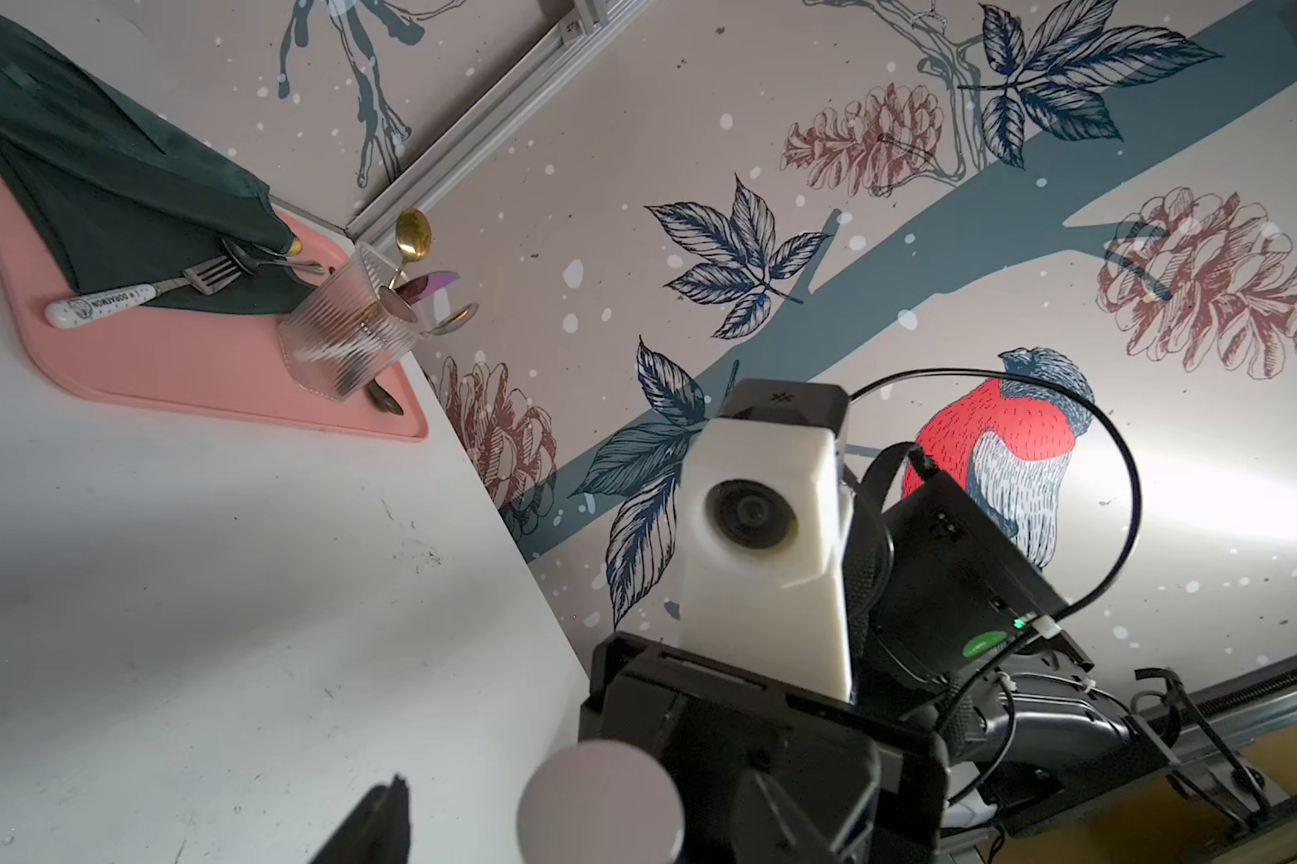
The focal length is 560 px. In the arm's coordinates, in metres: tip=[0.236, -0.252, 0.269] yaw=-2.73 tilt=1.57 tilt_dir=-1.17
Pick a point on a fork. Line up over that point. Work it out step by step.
Fork: pixel (72, 313)
Where the gripper would land: below the image
Error right in the image ~ -0.199 m
Error up in the image ~ 0.287 m
Image right, in the arm's axes = (cos(yaw), sin(yaw)) = (cos(-2.73), sin(-2.73)) = (-0.916, -0.400)
Image up, in the arm's axes = (-sin(yaw), cos(yaw)) = (0.400, -0.916)
Move = error right * image right + error up * image up = -0.199 * (-0.916, -0.400) + 0.287 * (0.400, -0.916) = (0.297, -0.183) m
Target = tip + move = (0.236, -0.252) + (0.297, -0.183) = (0.533, -0.435) m
Distance to move = sqrt(0.297**2 + (-0.183)**2) = 0.349 m
Lined up before moving (within 0.02 m)? 0.349 >= 0.02, so no
